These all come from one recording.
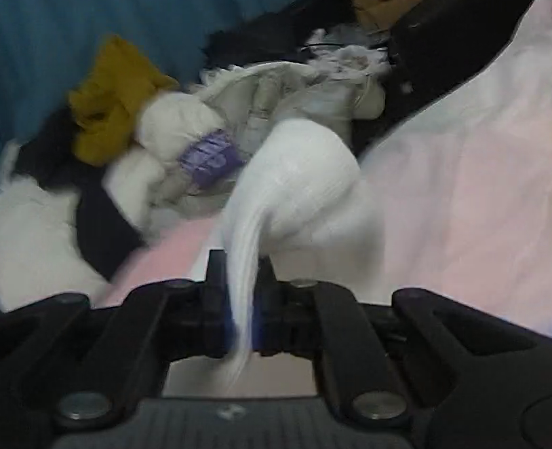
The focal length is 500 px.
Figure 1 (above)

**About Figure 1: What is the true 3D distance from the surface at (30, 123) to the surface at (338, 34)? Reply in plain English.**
It comes to 37.4 inches.

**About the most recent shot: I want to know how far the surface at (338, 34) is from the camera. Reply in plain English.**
That's 56.3 inches.

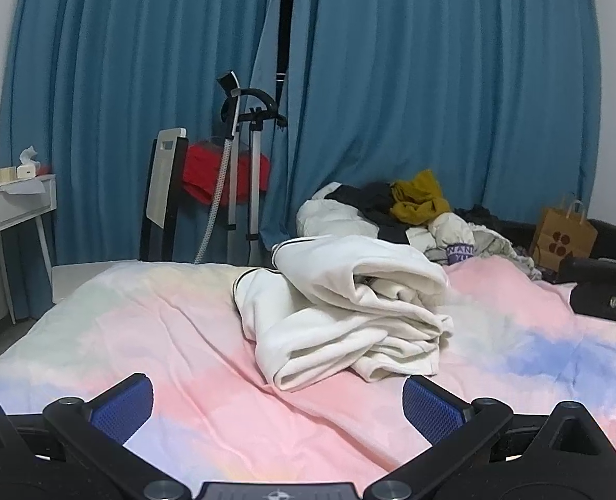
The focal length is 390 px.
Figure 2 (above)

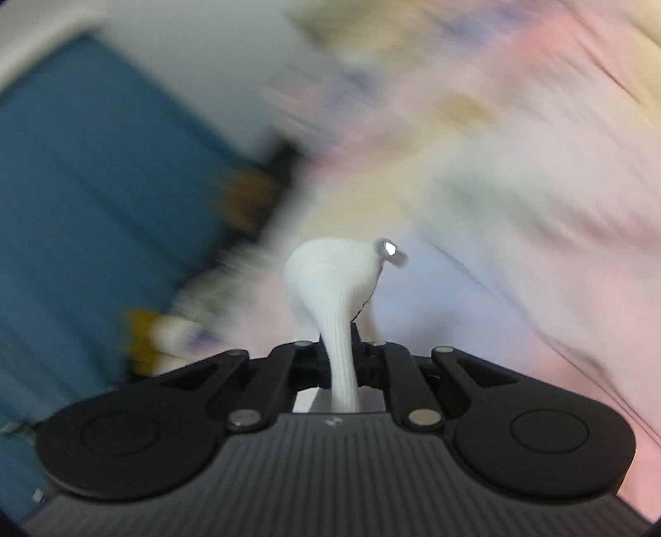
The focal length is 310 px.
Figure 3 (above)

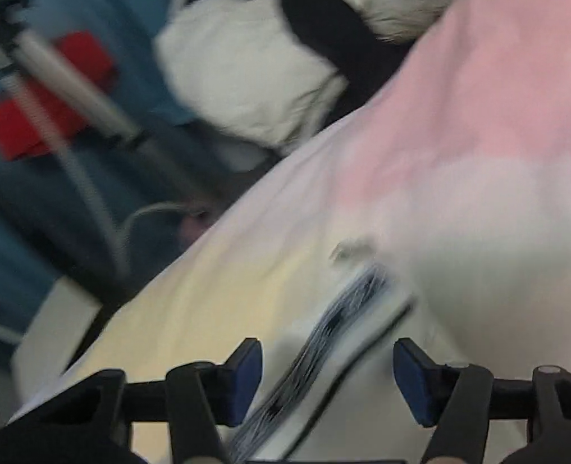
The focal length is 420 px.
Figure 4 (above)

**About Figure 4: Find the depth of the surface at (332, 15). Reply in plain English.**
I'd estimate 26.4 inches.

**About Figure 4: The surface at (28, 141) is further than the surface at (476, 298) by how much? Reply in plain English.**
Around 34.8 inches deeper.

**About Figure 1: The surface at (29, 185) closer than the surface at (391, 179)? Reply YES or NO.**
NO

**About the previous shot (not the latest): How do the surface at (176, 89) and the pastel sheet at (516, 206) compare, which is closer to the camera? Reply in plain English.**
Looks like the pastel sheet at (516, 206).

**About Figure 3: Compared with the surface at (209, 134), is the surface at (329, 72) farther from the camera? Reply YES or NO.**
NO

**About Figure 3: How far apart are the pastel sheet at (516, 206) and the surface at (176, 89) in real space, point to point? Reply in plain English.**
Estimated: 83.2 inches.

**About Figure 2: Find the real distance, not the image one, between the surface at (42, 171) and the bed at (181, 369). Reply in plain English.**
I get 67.5 inches.

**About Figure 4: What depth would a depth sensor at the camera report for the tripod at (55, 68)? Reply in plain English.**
Approximately 33.7 inches.

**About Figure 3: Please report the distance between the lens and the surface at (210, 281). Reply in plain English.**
The depth is 44.6 inches.

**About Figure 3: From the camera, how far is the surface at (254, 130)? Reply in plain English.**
Maybe 68.4 inches.

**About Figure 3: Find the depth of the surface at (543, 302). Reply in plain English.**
It's about 8.0 inches away.

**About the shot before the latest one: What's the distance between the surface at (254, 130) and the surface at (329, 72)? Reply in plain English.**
I'd say 45.3 inches.

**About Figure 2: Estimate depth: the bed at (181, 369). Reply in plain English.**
About 17.5 inches from the camera.

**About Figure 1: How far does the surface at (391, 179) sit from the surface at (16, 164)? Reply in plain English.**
Approximately 44.4 inches.

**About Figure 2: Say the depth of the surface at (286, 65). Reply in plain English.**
About 65.8 inches from the camera.

